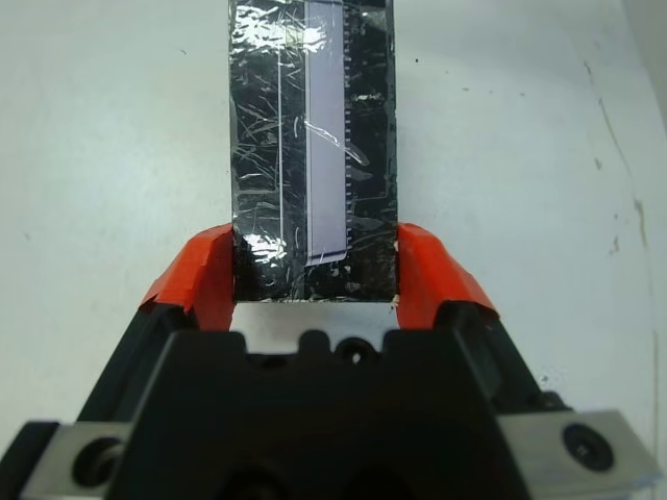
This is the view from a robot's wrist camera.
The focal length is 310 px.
Question: The surface at (583, 473) further away than the surface at (469, 184)? Yes or no?
Answer: No

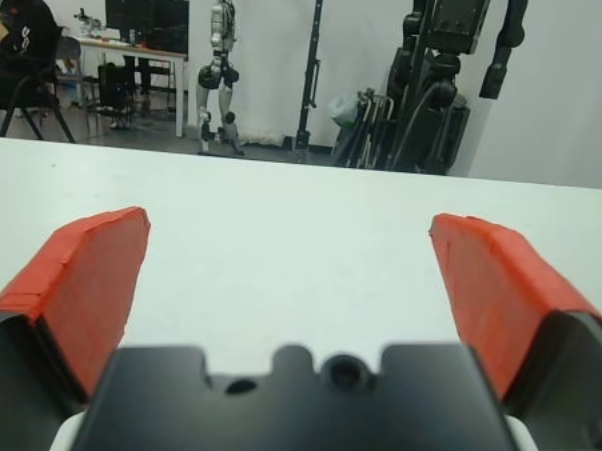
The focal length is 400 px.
Question: The surface at (322, 140) further away than the surface at (365, 315)? Yes or no?
Answer: Yes

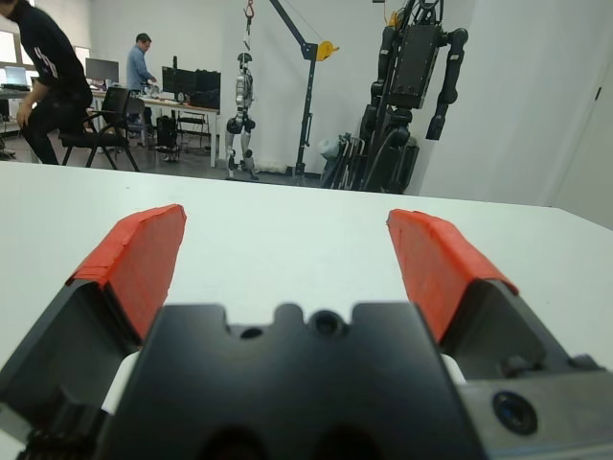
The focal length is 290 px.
Question: The surface at (316, 196) further away than the surface at (284, 156)? Yes or no?
Answer: No

